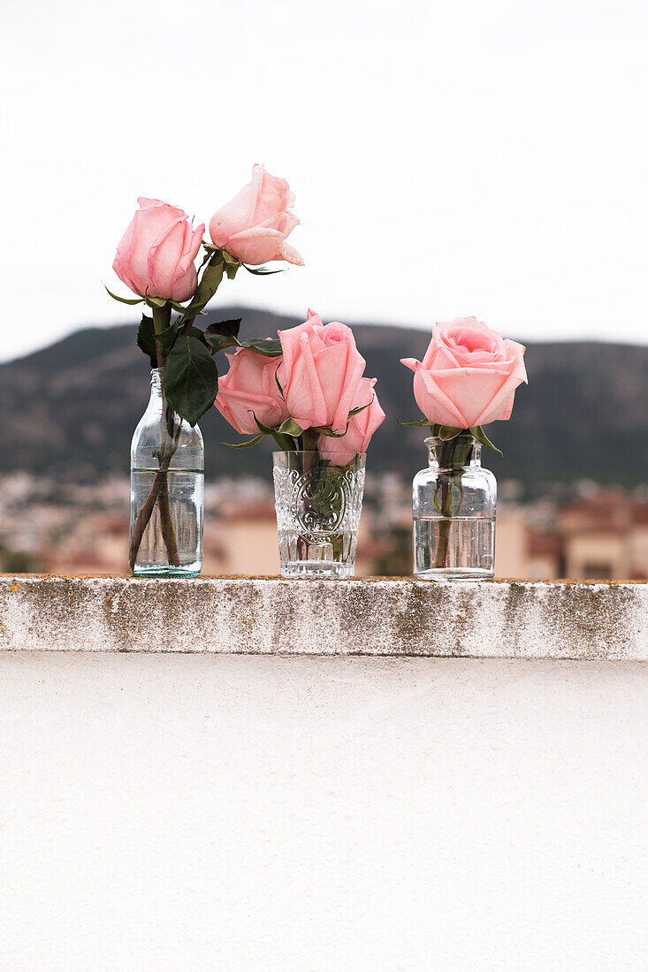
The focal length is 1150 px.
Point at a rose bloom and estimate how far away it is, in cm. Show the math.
Position in the image: (467, 375)
Edges: (417, 404), (521, 344)
Span in pixels = √((521 - 417)² + (404 - 344)²) = 120 px
True span ≈ 9.1 cm
Depth = focal length · true span / span in pixels = 1150 · 9.1 / 120 = 87.2 cm
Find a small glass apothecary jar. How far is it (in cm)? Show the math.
Position in the image: (454, 513)
Edges: (454, 580), (456, 436)
Span in pixels = √((456 - 454)² + (580 - 436)²) = 144 px
True span ≈ 11.3 cm
Depth = focal length · true span / span in pixels = 1150 · 11.3 / 144 = 90.2 cm
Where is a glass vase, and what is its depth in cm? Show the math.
Position in the image: (165, 491)
Edges: (162, 368), (167, 576)
Span in pixels = √((167 - 162)² + (576 - 368)²) = 208 px
True span ≈ 16.5 cm
Depth = focal length · true span / span in pixels = 1150 · 16.5 / 208 = 91.2 cm
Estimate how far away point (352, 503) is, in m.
0.912
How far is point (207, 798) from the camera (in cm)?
87.5
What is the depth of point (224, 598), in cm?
84.3
